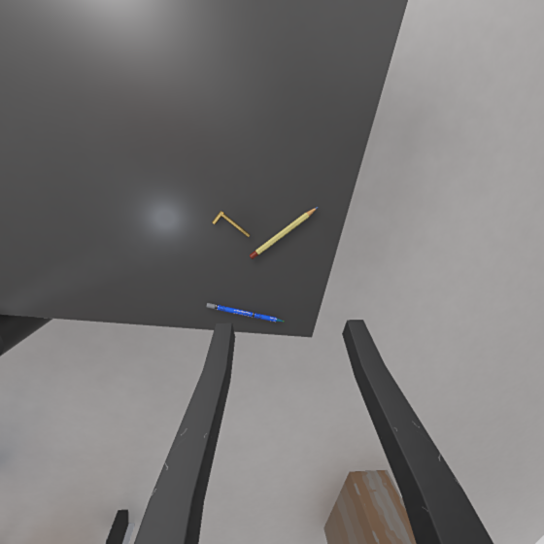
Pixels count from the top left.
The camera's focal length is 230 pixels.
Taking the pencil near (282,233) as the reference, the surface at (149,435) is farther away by 41.8 in.
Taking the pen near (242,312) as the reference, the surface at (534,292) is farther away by 40.9 in.
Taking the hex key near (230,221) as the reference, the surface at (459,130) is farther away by 26.8 in.
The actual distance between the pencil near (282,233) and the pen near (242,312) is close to 6.2 in.
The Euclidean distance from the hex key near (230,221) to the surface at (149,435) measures 67.1 in.
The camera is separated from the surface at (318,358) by 54.9 in.
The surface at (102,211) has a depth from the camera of 12.9 in.
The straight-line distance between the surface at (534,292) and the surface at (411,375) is 36.7 in.
